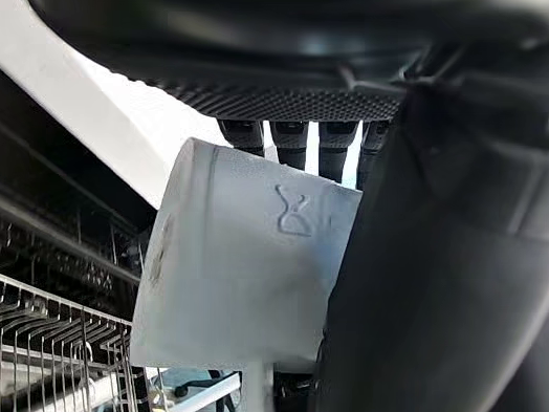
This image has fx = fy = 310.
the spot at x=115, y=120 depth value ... 26.0 centimeters.
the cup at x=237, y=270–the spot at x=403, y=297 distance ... 4.1 centimeters.
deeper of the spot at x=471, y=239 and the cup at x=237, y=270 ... The cup at x=237, y=270.
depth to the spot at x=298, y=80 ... 5.5 centimeters.
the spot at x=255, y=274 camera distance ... 7.7 centimeters.
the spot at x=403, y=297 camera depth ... 5.2 centimeters.
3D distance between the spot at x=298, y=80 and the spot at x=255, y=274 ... 4.5 centimeters.
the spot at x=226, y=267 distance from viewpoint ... 7.8 centimeters.
